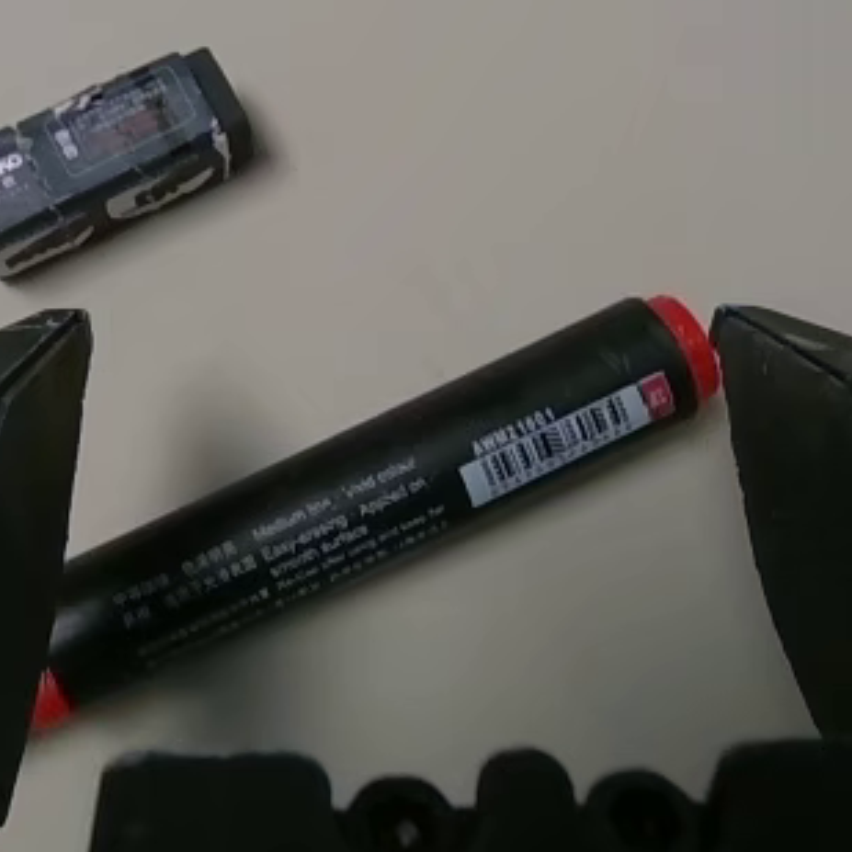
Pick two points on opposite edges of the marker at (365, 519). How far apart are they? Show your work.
Physical span ≈ 1.8 cm
Edges: (326, 440), (387, 564)
Apparent span = √((387 − 326)² + (564 − 440)²) = 138 px
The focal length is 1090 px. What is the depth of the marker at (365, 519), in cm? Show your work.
Distance from the camera = focal length × physical span / apparent span = 1090 × 1.8 / 138 = 14.2 cm
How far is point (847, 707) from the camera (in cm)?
9.1
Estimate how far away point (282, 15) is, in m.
0.176
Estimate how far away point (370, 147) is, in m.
0.168
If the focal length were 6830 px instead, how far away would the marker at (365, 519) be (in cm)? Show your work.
Distance from the camera = focal length × physical span / apparent span = 6830 × 1.8 / 138 = 89.1 cm
